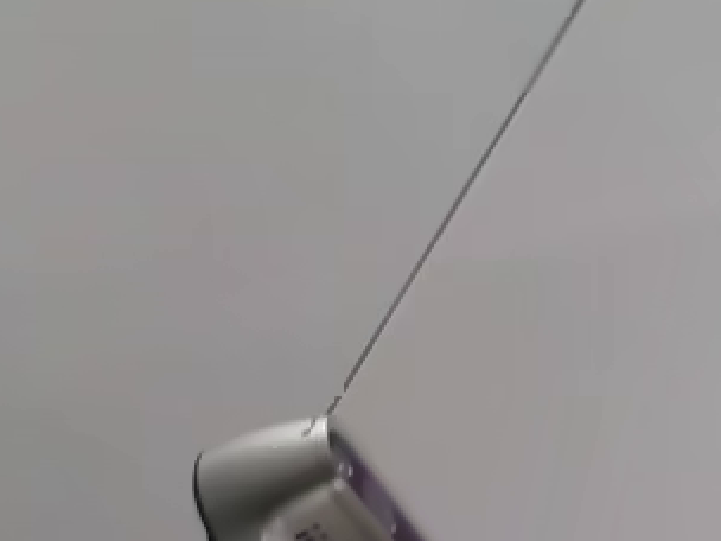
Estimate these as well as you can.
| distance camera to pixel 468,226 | 81.1 centimeters |
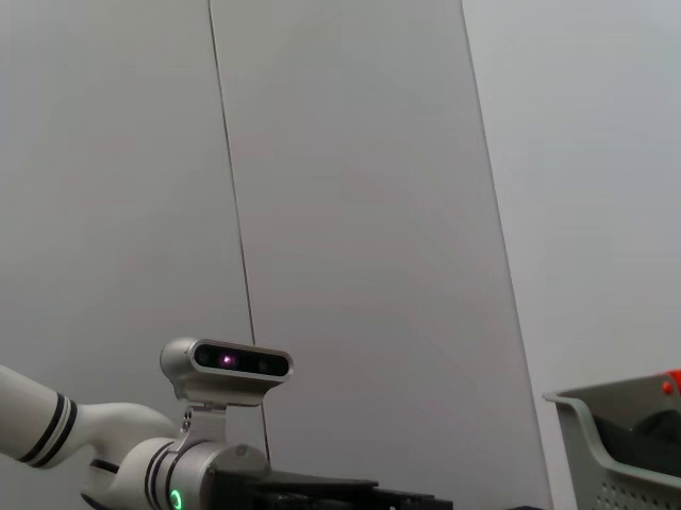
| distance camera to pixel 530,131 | 89.2 centimeters |
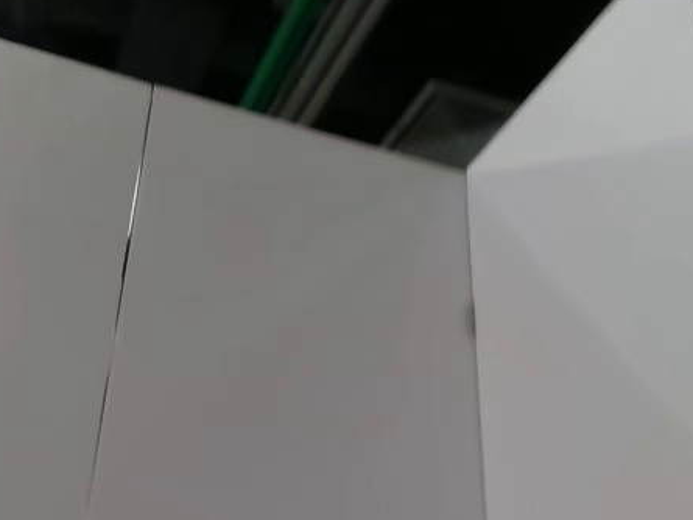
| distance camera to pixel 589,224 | 91.2 centimeters |
